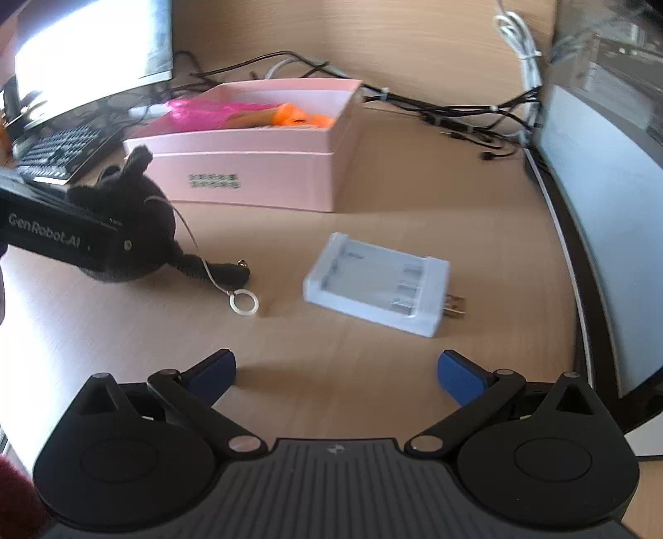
**Suppose something hits the black plush toy on the side opposite the white battery charger. Does the black plush toy move right or left in the image?**
right

**When the white battery charger is pulled away from the black plush toy, which side of the white battery charger goes first, right or left?**
right

